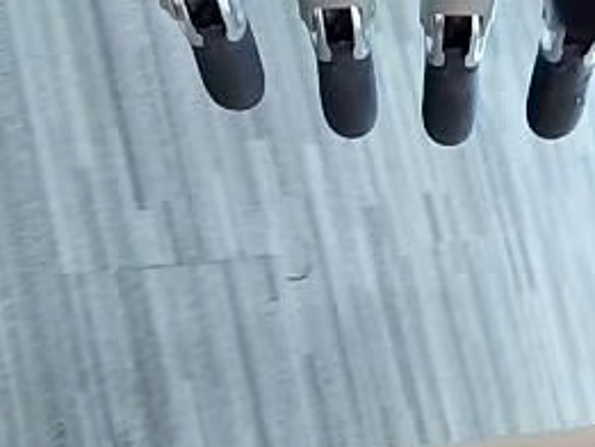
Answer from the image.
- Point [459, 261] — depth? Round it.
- I'd estimate 135 cm.
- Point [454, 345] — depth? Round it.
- I'd estimate 126 cm.
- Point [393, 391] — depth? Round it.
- I'd estimate 110 cm.
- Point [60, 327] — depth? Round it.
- I'd estimate 78 cm.
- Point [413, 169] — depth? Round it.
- I'd estimate 132 cm.
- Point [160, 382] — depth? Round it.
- I'd estimate 83 cm.
